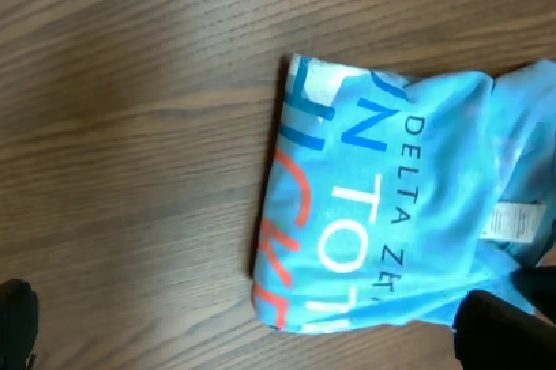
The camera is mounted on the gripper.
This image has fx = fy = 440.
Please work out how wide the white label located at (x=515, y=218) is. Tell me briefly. Somewhere near 2.8 cm.
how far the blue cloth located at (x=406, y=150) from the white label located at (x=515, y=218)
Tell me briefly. Roughly 10.1 cm.
